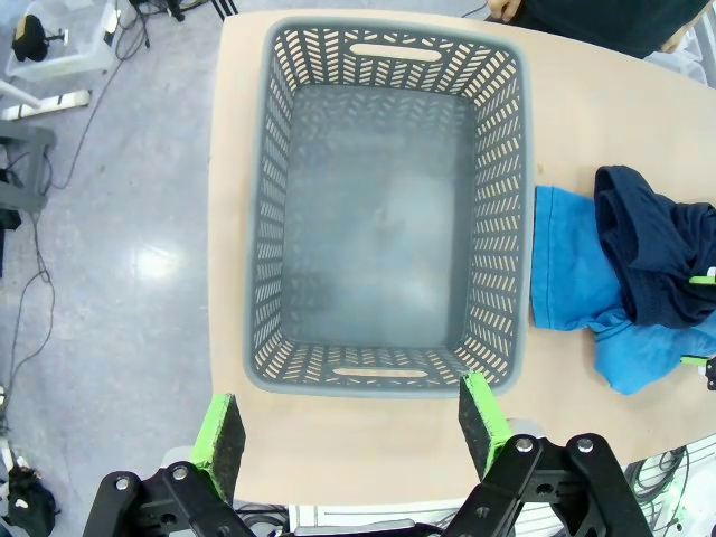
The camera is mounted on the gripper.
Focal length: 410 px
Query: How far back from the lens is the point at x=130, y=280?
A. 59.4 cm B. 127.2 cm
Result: B.
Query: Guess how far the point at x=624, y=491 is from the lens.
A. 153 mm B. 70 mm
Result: B.
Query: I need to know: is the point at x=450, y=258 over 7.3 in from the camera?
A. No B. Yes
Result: B.
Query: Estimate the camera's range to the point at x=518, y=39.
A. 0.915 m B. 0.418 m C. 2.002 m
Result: B.
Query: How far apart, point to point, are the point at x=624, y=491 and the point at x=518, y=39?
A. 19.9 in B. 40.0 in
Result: A.
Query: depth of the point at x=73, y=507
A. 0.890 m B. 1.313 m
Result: B.
